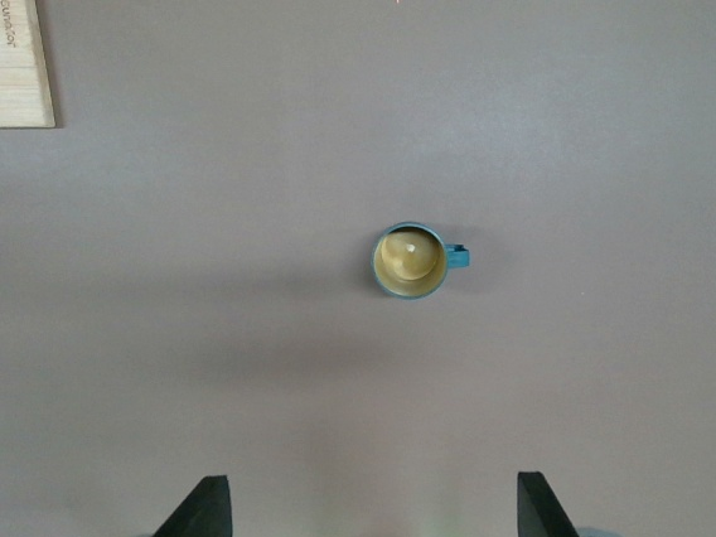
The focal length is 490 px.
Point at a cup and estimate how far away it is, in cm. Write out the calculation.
Pixel: (412, 259)
Opposite edges: (398, 296), (434, 232)
Size in pixels = √((434 − 398)² + (296 − 232)²) = 73 px
True size ≈ 8.6 cm
Depth = focal length × true size / size in pixels = 490 × 8.6 / 73 = 57.7 cm
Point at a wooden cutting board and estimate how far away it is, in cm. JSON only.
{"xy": [27, 107], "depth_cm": 56.8}
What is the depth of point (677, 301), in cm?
61.9
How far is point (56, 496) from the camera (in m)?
0.703
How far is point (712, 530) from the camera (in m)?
0.696
